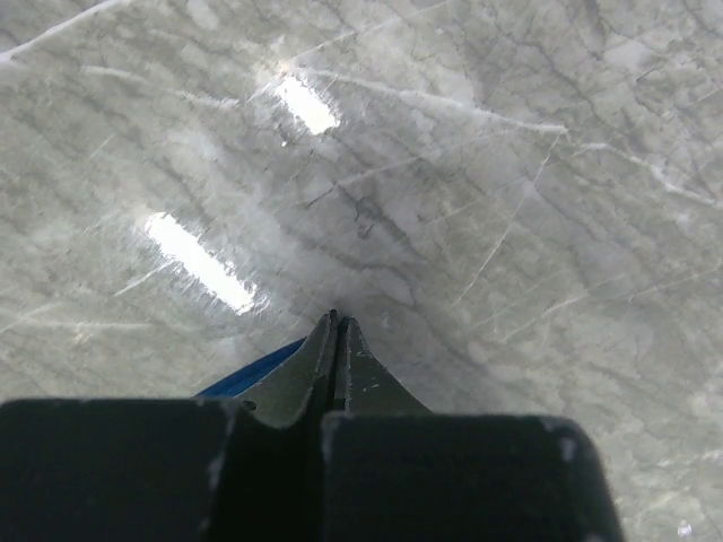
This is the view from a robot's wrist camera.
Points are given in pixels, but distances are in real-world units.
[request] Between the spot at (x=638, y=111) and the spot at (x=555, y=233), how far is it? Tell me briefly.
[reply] Roughly 4.7 centimetres in a straight line.
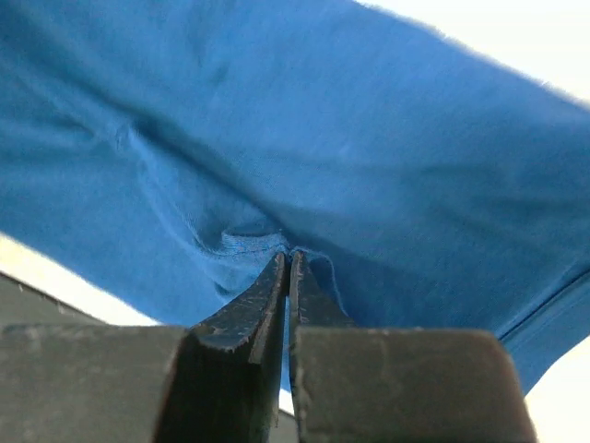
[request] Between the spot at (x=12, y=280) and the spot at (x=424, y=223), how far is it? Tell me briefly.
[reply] Roughly 26.9 centimetres in a straight line.
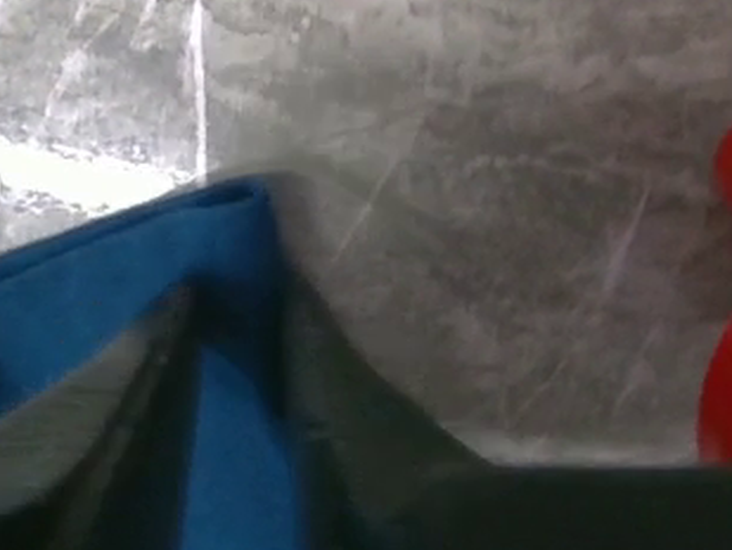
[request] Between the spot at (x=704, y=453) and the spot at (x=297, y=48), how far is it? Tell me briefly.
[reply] Roughly 8.2 centimetres in a straight line.
